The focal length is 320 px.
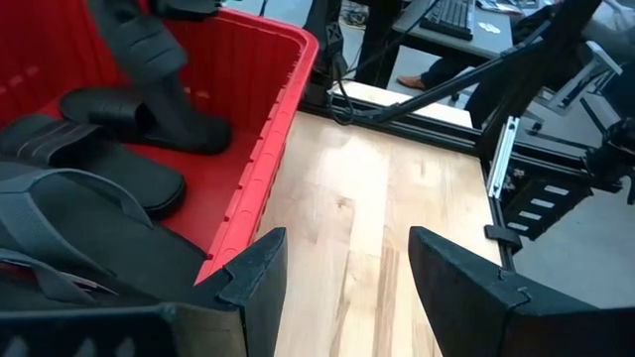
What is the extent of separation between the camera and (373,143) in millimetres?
639

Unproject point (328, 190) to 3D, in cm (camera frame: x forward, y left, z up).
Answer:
(53.3, -1.5, -1.5)

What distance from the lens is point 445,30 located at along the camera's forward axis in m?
0.92

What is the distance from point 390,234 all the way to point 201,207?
281 millimetres

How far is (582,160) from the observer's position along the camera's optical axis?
67.8 cm

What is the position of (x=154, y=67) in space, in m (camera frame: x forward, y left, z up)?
(0.400, 0.208, 0.143)

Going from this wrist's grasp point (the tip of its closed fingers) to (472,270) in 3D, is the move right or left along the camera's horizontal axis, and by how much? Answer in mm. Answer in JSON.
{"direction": "right", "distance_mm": 25}

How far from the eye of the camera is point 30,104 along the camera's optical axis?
492 millimetres

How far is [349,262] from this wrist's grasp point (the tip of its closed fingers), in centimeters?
35.1

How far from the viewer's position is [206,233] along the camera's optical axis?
42.7 centimetres

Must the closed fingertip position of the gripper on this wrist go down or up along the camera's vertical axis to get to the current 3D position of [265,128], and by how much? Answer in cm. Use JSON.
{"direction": "up", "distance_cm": 6.9}

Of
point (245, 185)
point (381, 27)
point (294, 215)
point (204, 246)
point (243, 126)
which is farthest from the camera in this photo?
point (381, 27)

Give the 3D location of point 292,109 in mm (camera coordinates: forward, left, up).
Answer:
(327, 28, 74)

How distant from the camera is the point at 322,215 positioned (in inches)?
19.47

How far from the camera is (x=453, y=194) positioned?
0.57m

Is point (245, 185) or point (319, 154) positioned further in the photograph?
point (319, 154)

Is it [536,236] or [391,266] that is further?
[536,236]

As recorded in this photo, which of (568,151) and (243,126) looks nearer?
(243,126)

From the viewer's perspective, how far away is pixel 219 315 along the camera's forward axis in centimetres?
5.0

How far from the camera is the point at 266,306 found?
76 mm

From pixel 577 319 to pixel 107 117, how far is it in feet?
1.83

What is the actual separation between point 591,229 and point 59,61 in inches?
95.24

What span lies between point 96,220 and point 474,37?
1.04m

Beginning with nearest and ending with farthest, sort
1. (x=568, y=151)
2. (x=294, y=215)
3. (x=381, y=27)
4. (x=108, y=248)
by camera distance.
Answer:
1. (x=108, y=248)
2. (x=294, y=215)
3. (x=568, y=151)
4. (x=381, y=27)

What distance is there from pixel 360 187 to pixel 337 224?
92mm

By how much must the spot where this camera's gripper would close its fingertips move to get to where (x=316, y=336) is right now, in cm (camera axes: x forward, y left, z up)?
(26.0, 1.5, -16.0)

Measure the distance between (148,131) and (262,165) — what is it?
326 millimetres
